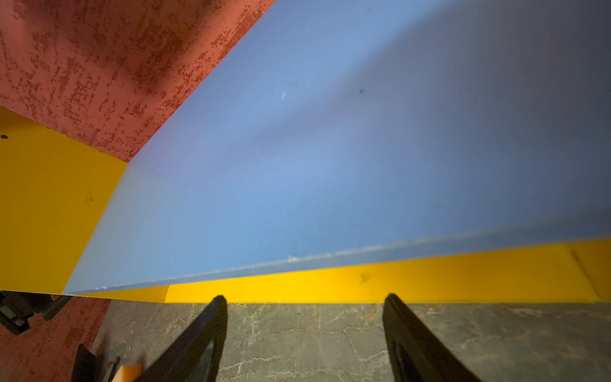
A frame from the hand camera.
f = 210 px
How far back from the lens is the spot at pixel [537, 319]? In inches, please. 4.7 in
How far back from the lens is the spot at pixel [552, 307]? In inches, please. 4.6 in
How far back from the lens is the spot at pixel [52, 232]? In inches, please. 11.7 in
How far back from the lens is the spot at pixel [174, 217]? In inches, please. 5.4 in
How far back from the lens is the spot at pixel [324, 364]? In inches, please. 7.1 in
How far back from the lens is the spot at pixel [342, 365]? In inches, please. 6.7 in
